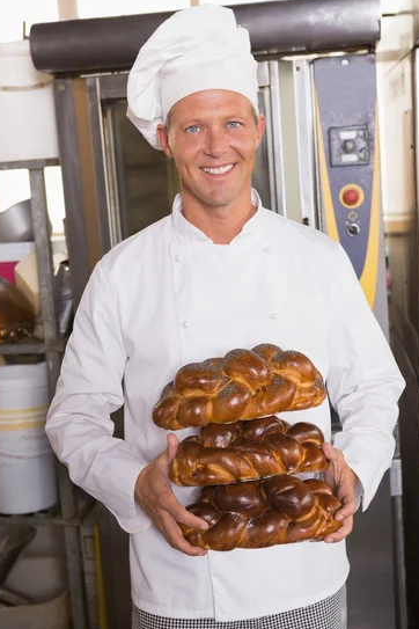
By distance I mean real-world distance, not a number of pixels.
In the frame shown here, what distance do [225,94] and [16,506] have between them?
4.92 ft

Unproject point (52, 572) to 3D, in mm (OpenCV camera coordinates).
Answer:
(-527, 867, 2670)

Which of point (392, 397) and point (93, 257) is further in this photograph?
point (93, 257)

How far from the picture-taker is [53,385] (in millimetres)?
2294

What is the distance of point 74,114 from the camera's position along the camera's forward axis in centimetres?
209

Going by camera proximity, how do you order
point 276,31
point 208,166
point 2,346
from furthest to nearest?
point 2,346
point 276,31
point 208,166

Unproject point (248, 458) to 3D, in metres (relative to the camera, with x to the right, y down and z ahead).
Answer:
(0.05, 0.20, 1.09)

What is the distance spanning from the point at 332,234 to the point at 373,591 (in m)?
1.00

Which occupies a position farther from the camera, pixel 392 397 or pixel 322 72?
pixel 322 72

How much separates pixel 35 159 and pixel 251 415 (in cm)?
133

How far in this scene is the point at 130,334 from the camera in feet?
4.62

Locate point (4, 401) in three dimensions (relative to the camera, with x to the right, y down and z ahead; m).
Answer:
(-0.59, 0.25, 2.29)

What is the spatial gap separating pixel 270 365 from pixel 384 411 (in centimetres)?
33

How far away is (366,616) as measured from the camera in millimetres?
2235

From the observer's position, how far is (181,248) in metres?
1.43

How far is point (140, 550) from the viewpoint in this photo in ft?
4.56

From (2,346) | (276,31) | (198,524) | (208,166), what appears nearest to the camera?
(198,524)

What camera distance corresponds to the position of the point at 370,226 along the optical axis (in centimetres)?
205

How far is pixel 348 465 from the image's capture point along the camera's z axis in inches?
51.5

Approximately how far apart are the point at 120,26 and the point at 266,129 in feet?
1.46

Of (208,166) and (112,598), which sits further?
(112,598)

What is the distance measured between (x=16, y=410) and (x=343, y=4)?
1.41m

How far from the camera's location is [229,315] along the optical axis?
138 centimetres
